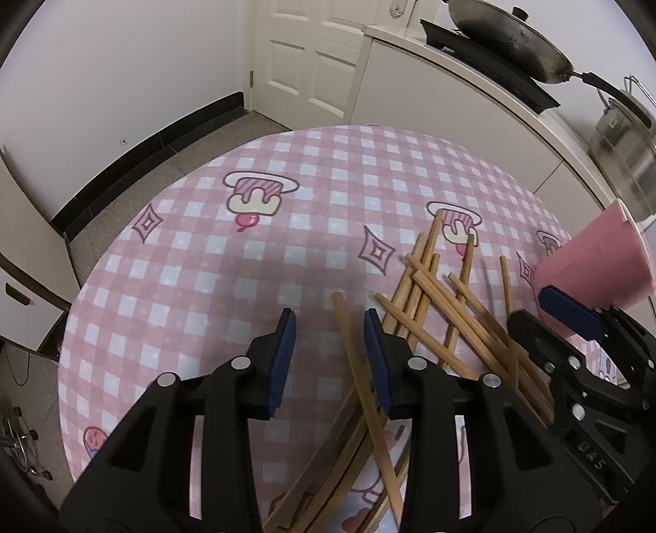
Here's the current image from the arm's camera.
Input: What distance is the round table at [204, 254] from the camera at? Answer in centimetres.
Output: 13.5 centimetres.
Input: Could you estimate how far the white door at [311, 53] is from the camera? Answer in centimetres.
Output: 87.4 centimetres.
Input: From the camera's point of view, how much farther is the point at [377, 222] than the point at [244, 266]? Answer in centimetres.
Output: 3.1 centimetres.
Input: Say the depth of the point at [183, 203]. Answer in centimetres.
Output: 14.9 centimetres.
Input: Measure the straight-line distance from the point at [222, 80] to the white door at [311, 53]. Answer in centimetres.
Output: 59.5 centimetres.
